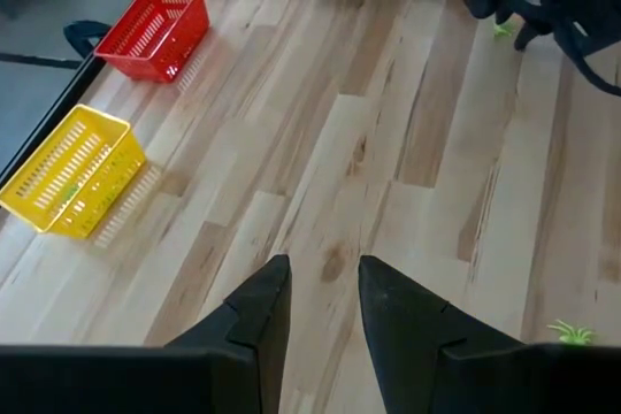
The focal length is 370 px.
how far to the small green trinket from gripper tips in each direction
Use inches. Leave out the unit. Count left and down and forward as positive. -7.6, 4.8, 5.0
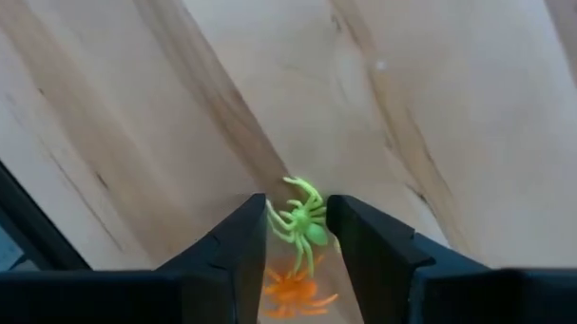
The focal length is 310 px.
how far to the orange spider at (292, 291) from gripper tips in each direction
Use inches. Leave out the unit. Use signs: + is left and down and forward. 0.2, 1.1, -0.4
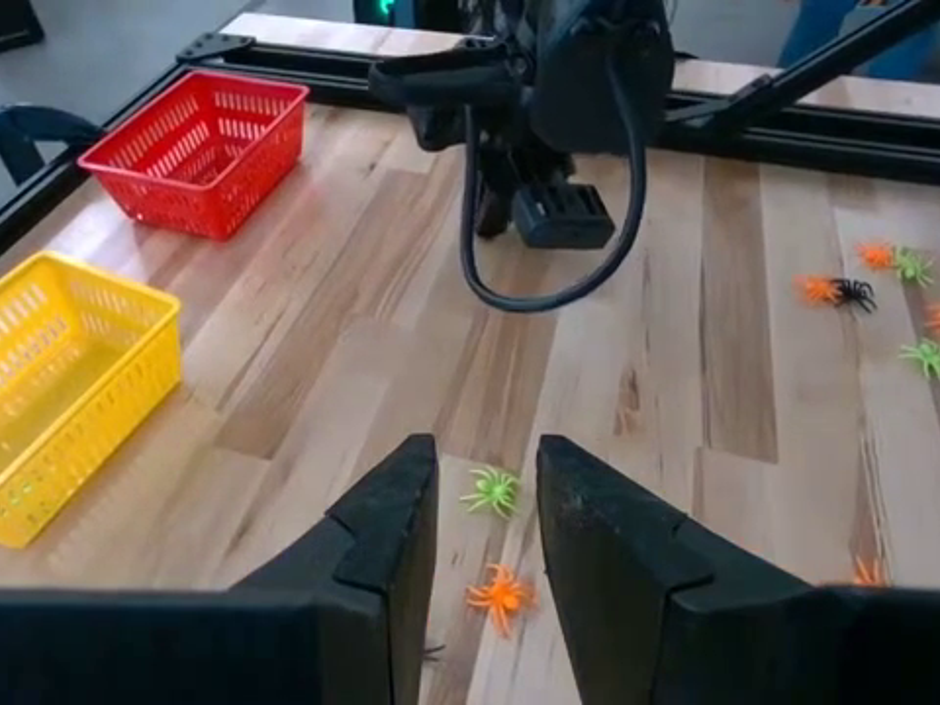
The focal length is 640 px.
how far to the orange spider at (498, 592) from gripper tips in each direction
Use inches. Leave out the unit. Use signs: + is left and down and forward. -0.8, 5.9, 5.8
